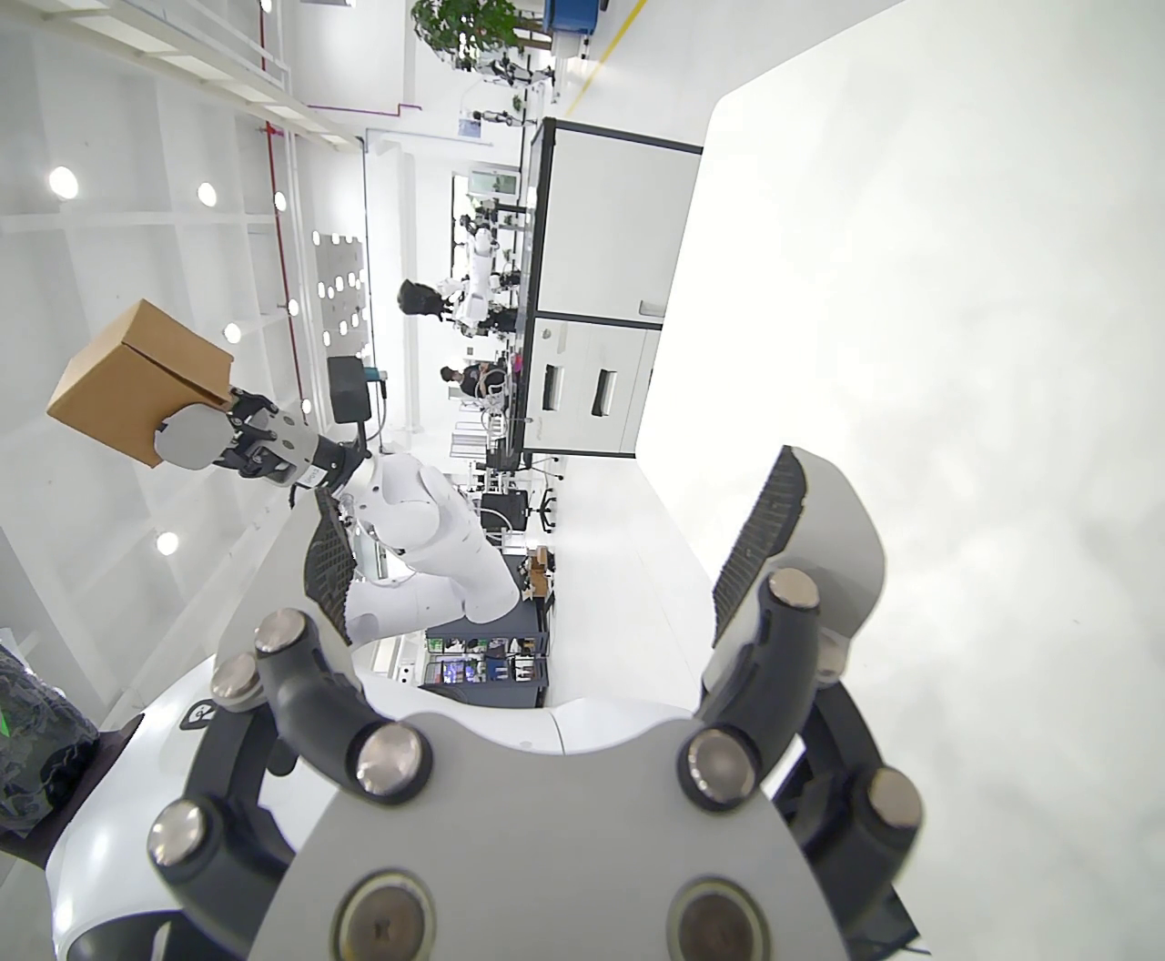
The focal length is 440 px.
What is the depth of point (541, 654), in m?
4.56
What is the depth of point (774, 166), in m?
0.48
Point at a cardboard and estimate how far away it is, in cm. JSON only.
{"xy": [143, 369], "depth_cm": 29.8}
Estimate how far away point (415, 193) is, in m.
6.40
